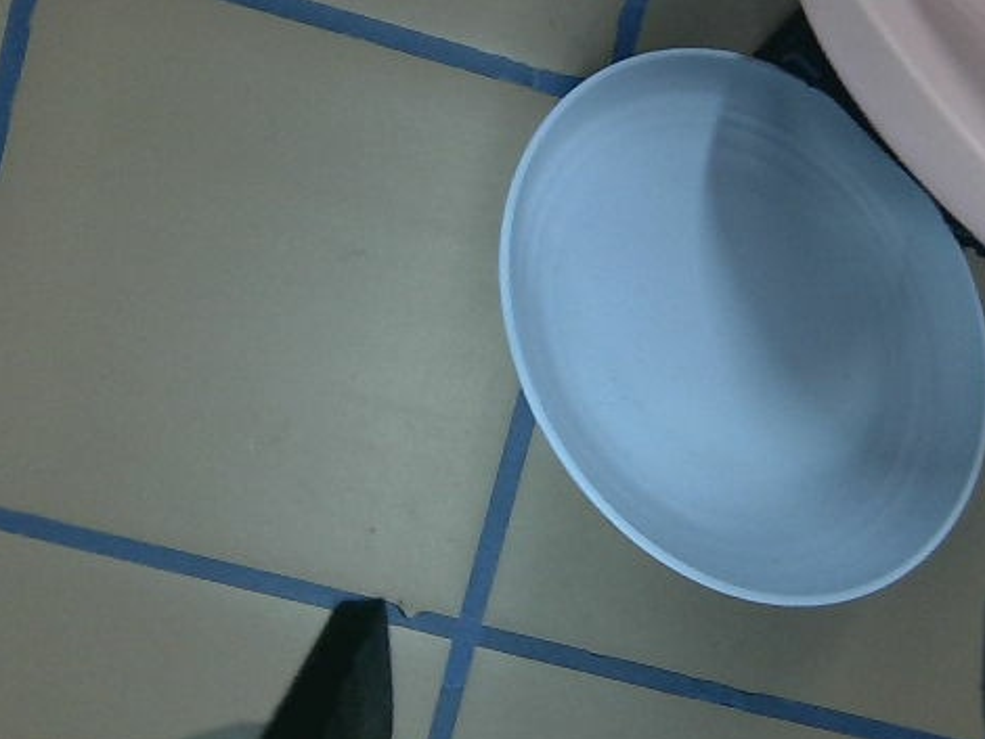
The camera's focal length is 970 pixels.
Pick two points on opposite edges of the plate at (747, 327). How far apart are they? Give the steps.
Real size ≈ 19.8 cm
Edge pixels: (542, 131), (945, 533)
Size in the image = √((945 - 542)² + (533 - 131)²) = 569 px
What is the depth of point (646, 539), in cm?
30.4
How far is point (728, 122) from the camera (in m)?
0.38
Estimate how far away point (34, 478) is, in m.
0.41
